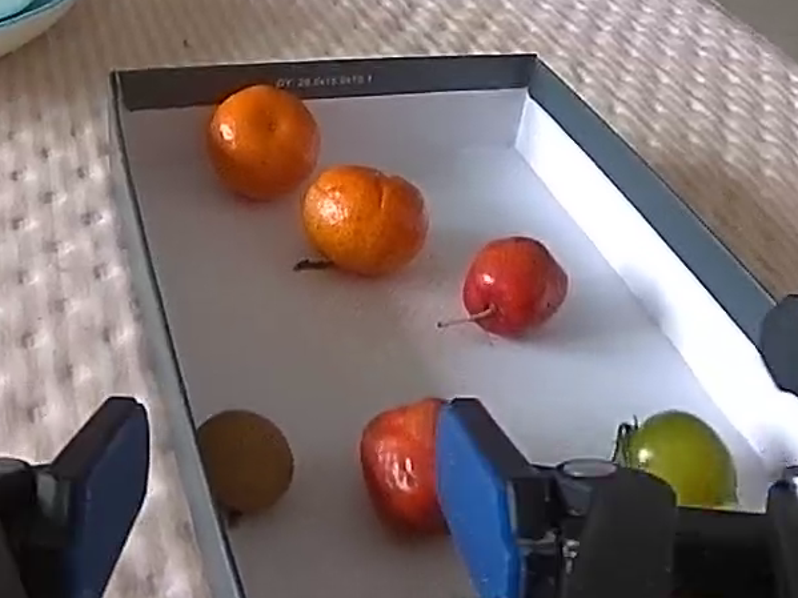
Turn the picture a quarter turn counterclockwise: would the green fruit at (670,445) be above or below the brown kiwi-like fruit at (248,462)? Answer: above
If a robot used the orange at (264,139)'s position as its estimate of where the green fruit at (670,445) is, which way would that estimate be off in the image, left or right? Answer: left
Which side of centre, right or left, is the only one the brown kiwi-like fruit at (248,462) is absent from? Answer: right
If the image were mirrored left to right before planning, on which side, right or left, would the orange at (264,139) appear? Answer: right
